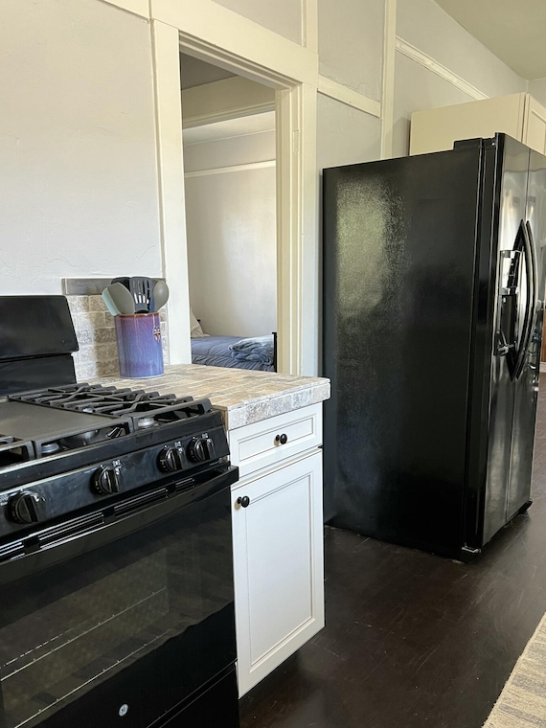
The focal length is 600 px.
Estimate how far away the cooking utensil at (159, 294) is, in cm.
196.8
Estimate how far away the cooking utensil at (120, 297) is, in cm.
185.1
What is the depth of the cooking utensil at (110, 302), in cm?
186.6
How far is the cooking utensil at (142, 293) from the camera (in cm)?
189.9
